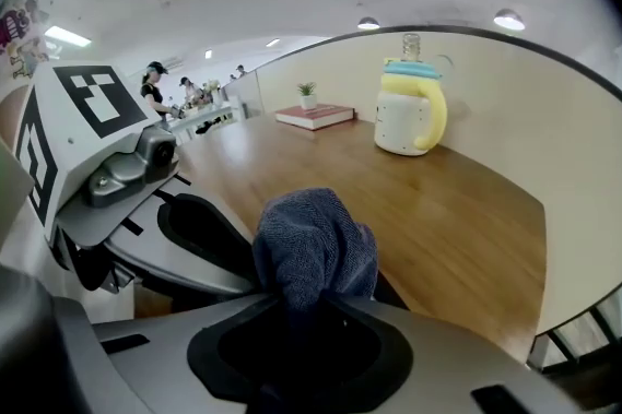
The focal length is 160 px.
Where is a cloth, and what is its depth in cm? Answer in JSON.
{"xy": [311, 248], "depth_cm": 10.0}
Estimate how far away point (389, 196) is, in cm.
20.1
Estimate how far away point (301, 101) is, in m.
0.488
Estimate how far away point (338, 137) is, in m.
0.372
